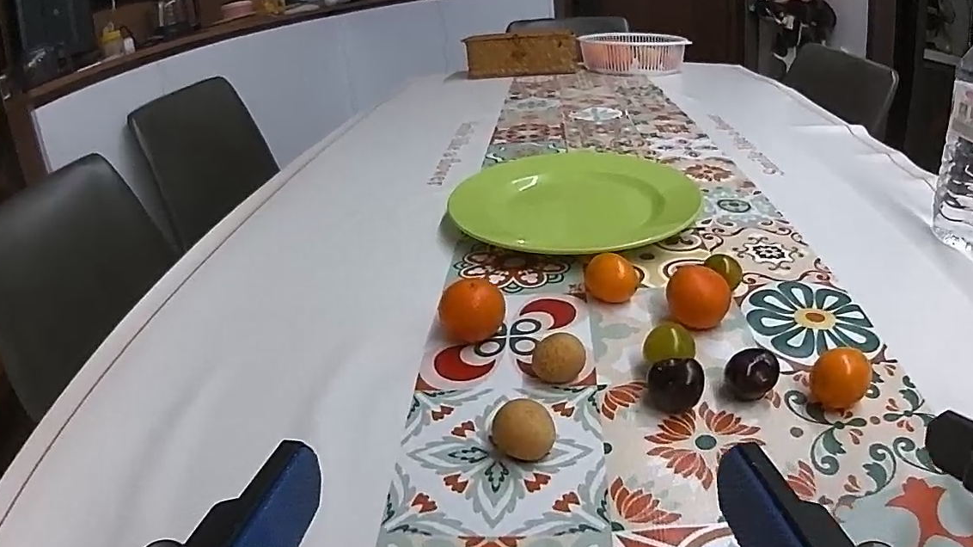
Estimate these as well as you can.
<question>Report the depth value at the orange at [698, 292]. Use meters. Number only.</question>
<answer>0.288</answer>
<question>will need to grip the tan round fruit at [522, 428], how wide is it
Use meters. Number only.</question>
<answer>0.029</answer>
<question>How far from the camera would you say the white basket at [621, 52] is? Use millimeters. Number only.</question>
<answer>1052</answer>
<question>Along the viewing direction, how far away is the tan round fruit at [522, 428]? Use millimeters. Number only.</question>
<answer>226</answer>
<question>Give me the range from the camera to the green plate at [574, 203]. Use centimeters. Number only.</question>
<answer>45.9</answer>
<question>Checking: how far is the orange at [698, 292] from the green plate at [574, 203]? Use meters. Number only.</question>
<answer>0.196</answer>
